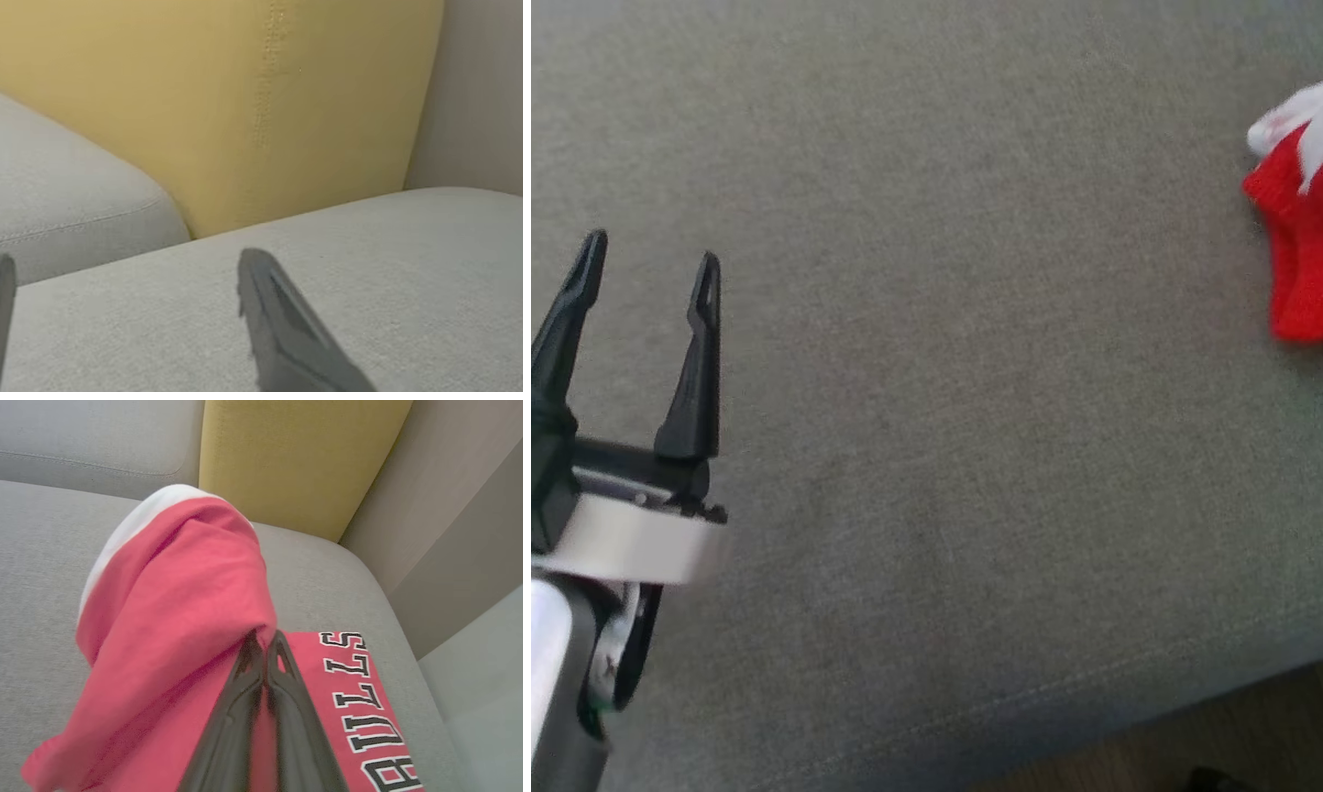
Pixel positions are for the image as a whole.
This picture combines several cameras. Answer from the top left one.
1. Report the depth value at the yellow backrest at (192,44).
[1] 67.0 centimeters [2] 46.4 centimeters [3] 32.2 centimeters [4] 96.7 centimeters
1
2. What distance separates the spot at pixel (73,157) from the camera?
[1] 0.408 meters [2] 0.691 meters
2
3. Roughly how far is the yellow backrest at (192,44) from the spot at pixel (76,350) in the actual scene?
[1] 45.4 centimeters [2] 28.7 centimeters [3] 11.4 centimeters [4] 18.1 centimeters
1
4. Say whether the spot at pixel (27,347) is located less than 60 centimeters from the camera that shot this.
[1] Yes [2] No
1
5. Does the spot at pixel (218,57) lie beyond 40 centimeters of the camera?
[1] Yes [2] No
1
